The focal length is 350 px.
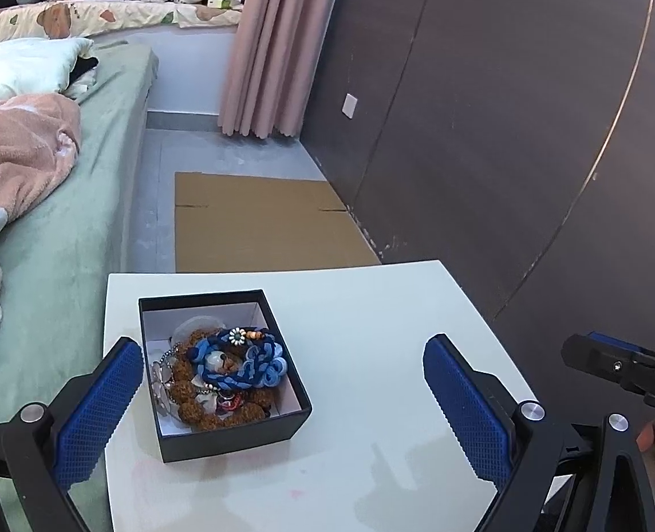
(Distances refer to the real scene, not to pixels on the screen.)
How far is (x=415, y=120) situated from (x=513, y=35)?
1.455ft

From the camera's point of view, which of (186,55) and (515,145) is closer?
(515,145)

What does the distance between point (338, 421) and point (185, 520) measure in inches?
6.03

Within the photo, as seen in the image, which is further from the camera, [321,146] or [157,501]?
[321,146]

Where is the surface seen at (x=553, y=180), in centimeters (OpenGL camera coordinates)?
(50.8, 17.4, -64.6)

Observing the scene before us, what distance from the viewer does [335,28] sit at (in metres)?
1.411

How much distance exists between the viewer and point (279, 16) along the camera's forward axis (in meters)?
1.260

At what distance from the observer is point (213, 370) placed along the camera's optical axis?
257mm

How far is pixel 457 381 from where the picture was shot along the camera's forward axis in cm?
9.1

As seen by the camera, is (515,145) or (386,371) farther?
(515,145)

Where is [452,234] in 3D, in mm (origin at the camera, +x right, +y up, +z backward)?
(352, 83, -943)

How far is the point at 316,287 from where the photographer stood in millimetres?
402

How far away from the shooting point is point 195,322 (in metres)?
0.280

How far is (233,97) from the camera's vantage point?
4.709ft

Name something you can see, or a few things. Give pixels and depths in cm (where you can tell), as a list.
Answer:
- green bed [63,240]: 32.5 cm
- silvery chain [161,378]
- braided blue cord bracelet [244,369]

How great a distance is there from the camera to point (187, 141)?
1.526m

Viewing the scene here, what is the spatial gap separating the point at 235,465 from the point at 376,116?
4.074ft

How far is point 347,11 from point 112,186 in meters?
1.425
